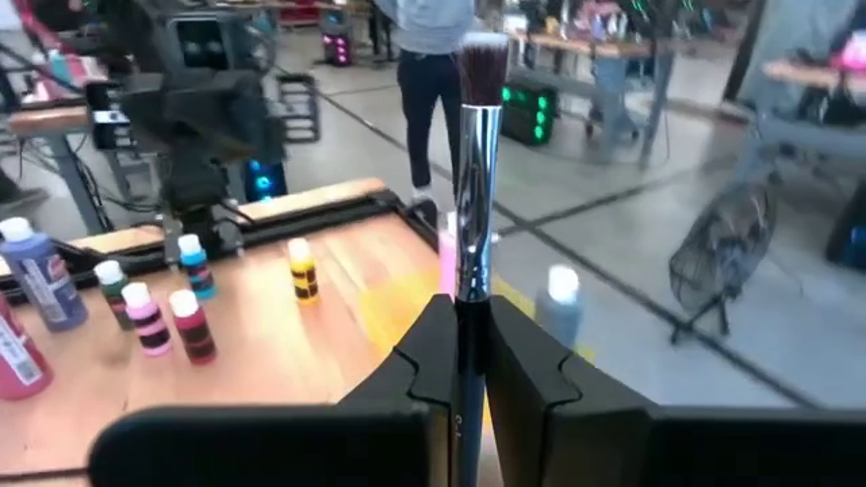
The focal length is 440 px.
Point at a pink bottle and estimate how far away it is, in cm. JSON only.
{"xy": [25, 371], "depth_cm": 50.5}
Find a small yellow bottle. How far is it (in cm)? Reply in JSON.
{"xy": [302, 264], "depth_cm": 62.6}
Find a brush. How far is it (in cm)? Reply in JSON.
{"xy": [482, 56], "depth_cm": 8.5}
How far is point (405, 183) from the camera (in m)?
3.096
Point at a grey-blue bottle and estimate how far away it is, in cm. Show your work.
Location: (558, 299)
Edges: (535, 305), (581, 308)
Size in pixels = √((581 - 535)² + (308 - 305)²) = 46 px
Actual size ≈ 4.5 cm
Depth = focal length · actual size / size in pixels = 440 · 4.5 / 46 = 43.0 cm
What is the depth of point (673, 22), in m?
3.162
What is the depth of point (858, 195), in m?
2.115
